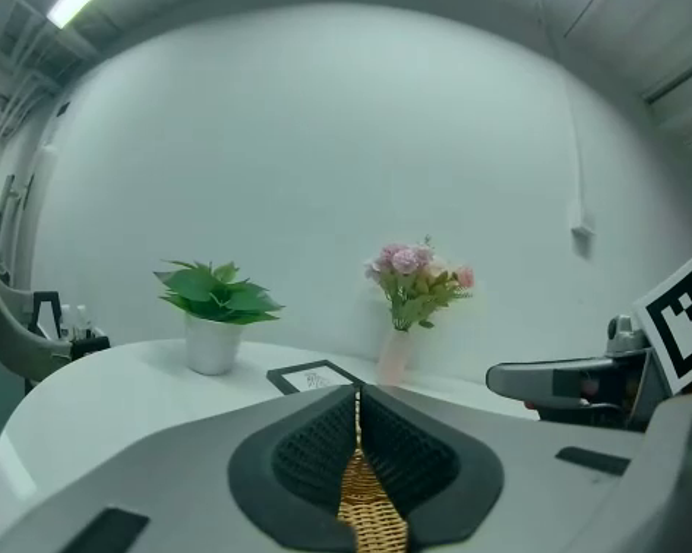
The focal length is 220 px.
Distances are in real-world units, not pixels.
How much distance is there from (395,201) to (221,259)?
53.6 centimetres

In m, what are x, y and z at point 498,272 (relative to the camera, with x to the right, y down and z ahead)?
(0.434, -0.011, 0.553)

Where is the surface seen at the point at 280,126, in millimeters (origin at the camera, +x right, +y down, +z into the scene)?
(-215, -481, 622)

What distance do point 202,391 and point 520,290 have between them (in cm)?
78.3

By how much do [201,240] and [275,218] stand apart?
26.6 centimetres

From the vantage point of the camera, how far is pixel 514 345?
0.545 metres

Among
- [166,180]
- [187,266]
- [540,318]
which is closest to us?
[187,266]

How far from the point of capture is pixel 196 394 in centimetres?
26.1

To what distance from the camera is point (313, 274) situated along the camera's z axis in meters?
0.594

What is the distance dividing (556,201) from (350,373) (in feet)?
2.736

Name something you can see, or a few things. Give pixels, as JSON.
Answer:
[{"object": "wicker", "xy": [373, 536]}]

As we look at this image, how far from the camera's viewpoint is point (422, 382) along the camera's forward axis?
0.501m

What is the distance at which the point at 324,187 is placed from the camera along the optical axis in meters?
0.599

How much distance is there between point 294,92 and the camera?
62.4 cm

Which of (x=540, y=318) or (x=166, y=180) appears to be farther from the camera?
(x=166, y=180)

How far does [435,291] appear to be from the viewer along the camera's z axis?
421mm

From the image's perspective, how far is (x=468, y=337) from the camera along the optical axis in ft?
1.832

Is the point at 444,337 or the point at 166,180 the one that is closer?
the point at 444,337
